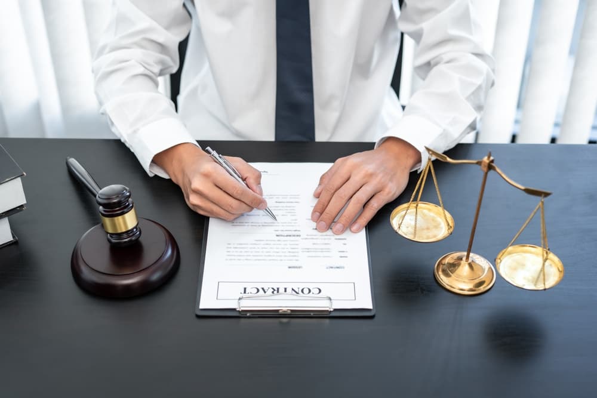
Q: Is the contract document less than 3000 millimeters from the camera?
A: yes
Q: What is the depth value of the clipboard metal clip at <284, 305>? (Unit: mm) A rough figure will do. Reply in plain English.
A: It's roughly 954 millimeters from the lens.
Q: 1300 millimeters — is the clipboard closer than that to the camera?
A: yes
